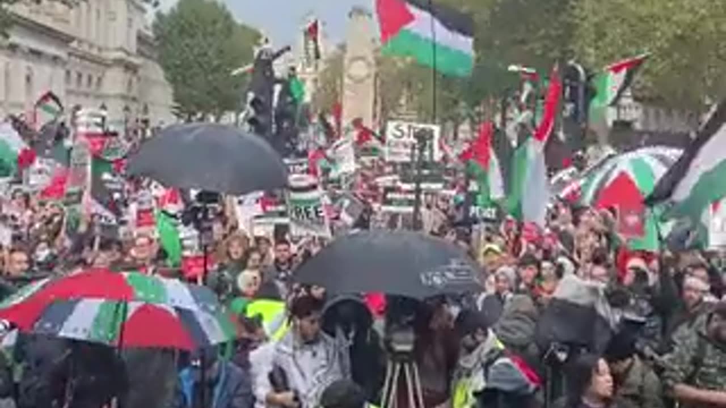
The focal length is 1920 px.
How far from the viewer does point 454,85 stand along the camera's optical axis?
3007 inches

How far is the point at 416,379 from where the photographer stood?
888 centimetres

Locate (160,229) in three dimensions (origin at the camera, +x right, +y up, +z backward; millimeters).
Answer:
(-1673, -213, -15828)

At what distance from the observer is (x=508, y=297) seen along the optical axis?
469 inches

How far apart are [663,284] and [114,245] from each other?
3783 millimetres

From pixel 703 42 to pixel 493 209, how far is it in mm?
29550

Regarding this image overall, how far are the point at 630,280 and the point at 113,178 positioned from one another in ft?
24.5

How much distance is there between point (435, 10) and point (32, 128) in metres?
20.3

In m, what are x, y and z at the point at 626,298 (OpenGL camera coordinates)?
(1.41, -0.51, -10.26)

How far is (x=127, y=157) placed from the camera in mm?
15938

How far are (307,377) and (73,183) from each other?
31.3 ft

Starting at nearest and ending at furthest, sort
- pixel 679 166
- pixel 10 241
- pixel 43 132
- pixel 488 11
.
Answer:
pixel 679 166
pixel 10 241
pixel 43 132
pixel 488 11

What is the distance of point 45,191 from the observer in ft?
70.3

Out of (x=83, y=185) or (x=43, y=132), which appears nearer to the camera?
(x=83, y=185)

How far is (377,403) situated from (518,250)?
7430 mm

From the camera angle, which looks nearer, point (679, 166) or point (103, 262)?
point (679, 166)

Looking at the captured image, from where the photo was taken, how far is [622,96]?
2489 cm

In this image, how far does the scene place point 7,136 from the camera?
2247 centimetres

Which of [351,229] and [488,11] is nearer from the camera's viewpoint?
[351,229]

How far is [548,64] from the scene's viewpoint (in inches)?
2527

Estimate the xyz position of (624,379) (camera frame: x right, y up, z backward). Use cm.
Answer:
(117, -78, -855)

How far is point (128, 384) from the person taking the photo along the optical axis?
881 centimetres

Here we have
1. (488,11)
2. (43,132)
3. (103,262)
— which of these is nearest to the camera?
(103,262)
